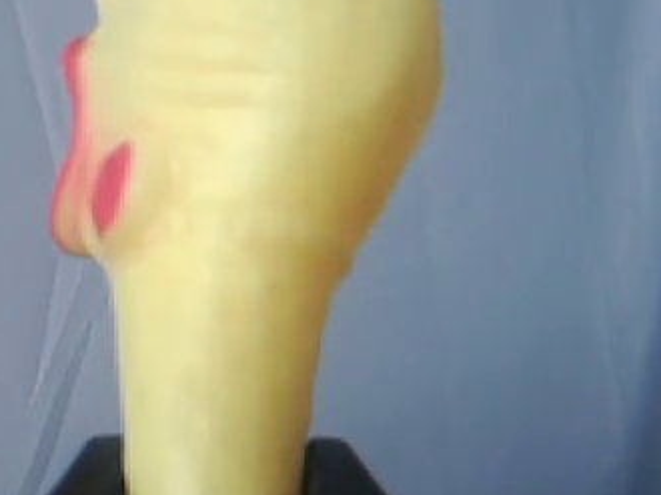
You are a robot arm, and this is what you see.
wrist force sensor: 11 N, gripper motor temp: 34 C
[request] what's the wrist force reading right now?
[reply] 11 N
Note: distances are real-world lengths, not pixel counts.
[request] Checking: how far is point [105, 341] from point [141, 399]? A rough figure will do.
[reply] The vector from point [105, 341] to point [141, 399] has a length of 44cm.
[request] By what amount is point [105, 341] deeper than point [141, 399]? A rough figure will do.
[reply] From the camera, point [105, 341] is more distant than point [141, 399] by 42cm.
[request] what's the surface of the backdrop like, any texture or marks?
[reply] It's mostly smooth with some soft creases or folds, clearest on the left.
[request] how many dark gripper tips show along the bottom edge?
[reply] There are two dark tips showing at the bottom.
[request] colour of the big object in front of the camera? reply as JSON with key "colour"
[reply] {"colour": "yellow"}
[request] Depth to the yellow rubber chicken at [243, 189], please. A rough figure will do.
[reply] The yellow rubber chicken at [243, 189] is at a depth of 10cm.
